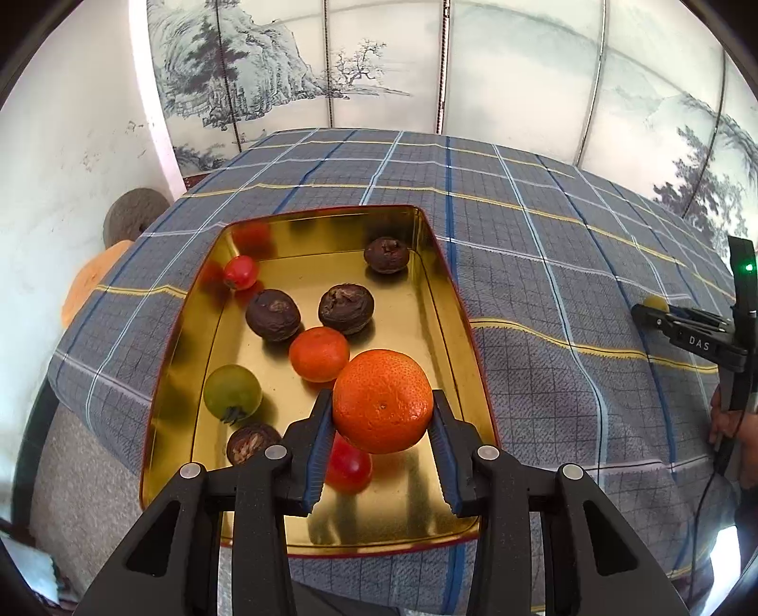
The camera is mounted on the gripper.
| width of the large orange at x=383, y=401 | 35 mm |
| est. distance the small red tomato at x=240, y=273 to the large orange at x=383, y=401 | 184 mm |
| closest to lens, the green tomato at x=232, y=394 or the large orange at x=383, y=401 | the large orange |
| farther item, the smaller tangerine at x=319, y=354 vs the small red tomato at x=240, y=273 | the small red tomato |
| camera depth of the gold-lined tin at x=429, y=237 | 213 mm |
